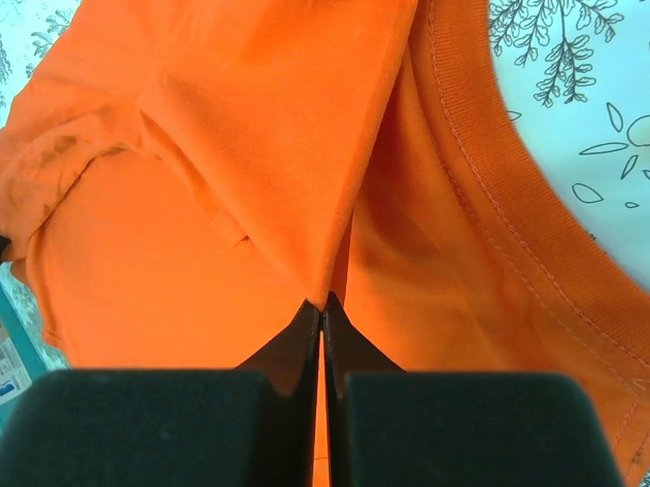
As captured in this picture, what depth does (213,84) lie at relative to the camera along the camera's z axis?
18.1cm

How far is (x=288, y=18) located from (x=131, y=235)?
8.38 inches

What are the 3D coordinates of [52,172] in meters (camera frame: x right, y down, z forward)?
(-0.214, -0.056, 0.315)

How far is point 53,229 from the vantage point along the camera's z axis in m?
0.39

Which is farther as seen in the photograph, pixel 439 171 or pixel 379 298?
pixel 379 298

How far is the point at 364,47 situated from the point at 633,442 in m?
0.17

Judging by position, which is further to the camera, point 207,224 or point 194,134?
point 207,224

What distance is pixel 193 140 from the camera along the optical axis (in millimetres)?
186

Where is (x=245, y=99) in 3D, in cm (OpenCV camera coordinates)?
(-3.4, -6.2, 17.5)

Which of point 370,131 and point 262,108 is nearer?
point 370,131

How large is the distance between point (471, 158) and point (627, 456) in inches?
4.87

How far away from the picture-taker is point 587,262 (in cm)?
13.2

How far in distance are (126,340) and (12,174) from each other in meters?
0.17

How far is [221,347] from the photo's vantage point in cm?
27.8

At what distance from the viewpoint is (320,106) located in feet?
0.52

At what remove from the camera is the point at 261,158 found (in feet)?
0.57

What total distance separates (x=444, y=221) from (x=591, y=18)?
0.248 feet

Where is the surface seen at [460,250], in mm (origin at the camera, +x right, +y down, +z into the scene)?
(53, 3, 157)

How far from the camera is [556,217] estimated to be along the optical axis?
132 mm

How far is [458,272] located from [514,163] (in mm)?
49

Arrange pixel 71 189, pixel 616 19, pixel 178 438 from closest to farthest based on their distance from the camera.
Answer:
pixel 178 438 < pixel 616 19 < pixel 71 189

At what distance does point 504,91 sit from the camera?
0.420 feet

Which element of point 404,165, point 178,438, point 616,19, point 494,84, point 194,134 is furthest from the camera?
point 194,134
